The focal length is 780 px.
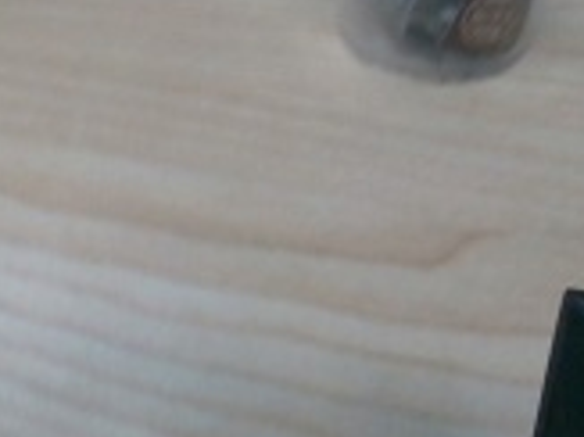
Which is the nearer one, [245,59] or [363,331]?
[363,331]

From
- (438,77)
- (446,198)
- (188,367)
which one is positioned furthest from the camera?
(438,77)

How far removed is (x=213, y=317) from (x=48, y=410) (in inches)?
1.47

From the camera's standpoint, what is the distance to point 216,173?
0.181 metres

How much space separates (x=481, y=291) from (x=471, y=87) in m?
0.061

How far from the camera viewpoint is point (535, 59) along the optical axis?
0.210m

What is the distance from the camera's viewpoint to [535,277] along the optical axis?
0.166m

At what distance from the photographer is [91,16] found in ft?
0.725

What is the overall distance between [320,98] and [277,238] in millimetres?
45

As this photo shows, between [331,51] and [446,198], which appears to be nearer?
[446,198]

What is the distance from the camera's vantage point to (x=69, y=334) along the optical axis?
151mm

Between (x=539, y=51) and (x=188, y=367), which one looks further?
(x=539, y=51)

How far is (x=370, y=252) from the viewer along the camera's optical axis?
0.168 meters

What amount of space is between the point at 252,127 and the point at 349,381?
0.235ft

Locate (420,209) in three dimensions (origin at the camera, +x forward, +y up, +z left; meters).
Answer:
(0.176, 0.001, -0.027)

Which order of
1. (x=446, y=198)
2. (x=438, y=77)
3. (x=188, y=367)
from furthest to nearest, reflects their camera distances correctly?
(x=438, y=77) → (x=446, y=198) → (x=188, y=367)

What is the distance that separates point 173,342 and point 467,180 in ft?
0.248

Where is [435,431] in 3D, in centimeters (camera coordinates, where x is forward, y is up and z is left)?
(14.2, -3.8, -2.5)

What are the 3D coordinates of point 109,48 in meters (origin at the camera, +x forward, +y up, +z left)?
(0.211, 0.046, 0.050)

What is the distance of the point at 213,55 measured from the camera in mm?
210

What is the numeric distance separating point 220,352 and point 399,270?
0.041 m

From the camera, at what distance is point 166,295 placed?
158mm

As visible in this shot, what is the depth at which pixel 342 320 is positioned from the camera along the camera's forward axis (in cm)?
15.7
